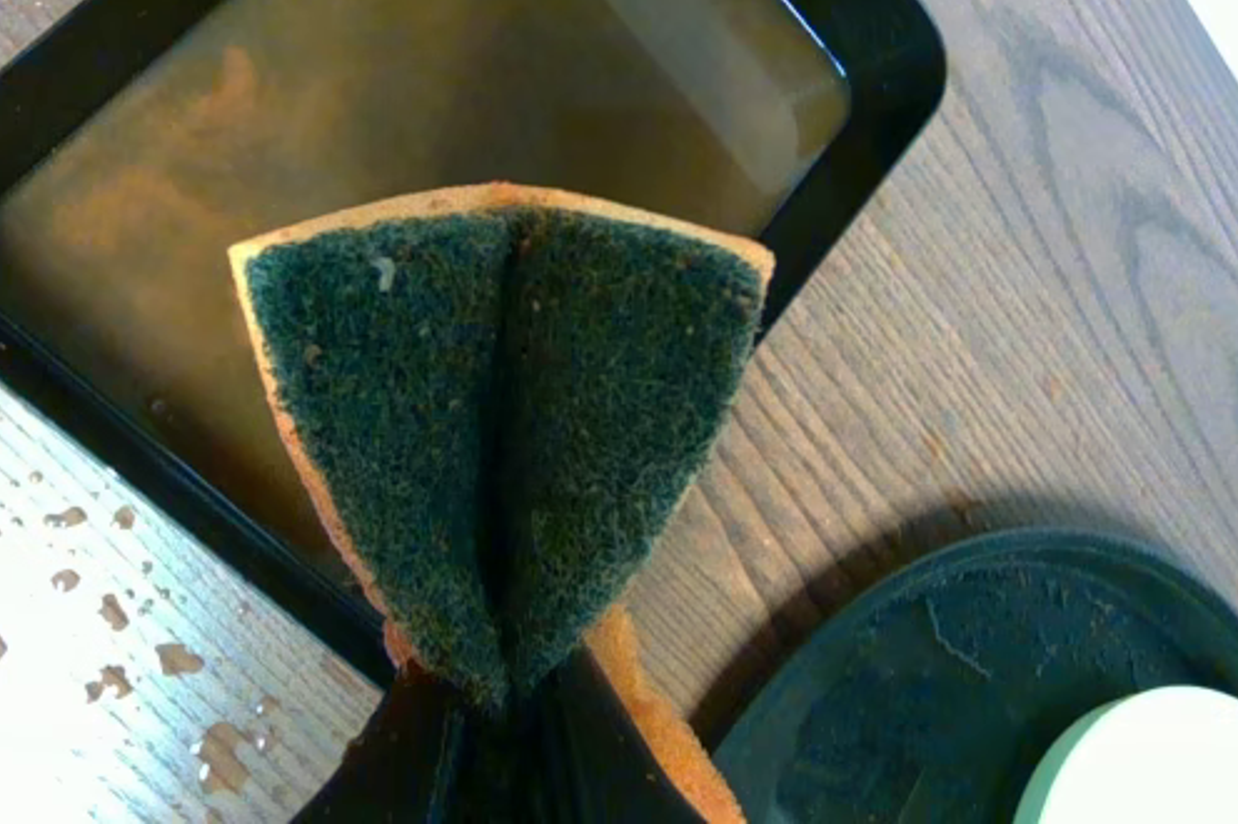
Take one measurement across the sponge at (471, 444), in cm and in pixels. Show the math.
Real size ≈ 4.2 cm
Edges: (310, 492), (746, 364)
Size in pixels = √((746 − 310)² + (492 − 364)²) = 454 px
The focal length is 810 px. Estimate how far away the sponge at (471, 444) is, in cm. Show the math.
Distance from the camera = focal length × real size / size in pixels = 810 × 4.2 / 454 = 7.5 cm
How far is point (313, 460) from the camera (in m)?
0.07
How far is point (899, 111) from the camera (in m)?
0.28
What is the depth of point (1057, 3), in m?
0.34
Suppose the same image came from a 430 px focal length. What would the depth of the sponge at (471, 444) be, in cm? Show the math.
Distance from the camera = focal length × real size / size in pixels = 430 × 4.2 / 454 = 4.0 cm
